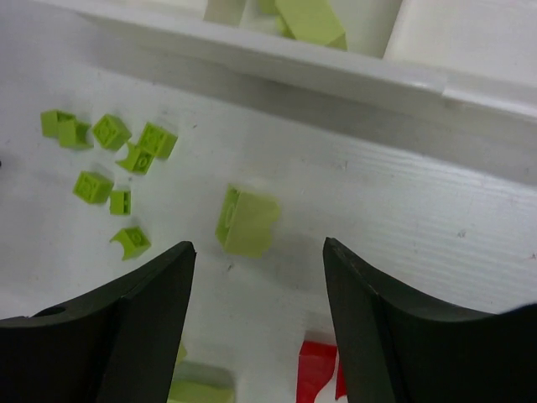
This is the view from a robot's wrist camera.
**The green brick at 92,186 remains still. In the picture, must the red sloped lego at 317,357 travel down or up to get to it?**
up

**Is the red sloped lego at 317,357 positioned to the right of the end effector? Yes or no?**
yes

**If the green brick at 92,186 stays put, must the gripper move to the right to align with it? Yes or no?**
no

